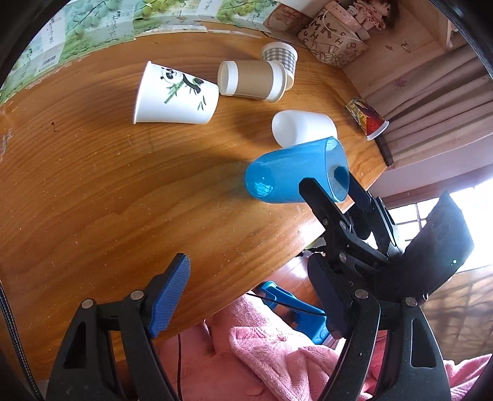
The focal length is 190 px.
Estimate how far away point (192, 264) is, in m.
0.184
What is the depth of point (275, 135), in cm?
25.9
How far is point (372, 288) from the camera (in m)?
0.109
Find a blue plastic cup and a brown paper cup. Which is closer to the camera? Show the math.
Blue plastic cup: at (273, 177), depth ≈ 18.0 cm
Brown paper cup: at (254, 80), depth ≈ 21.3 cm
Depths: 18.0 < 21.3
Closer to the camera: blue plastic cup
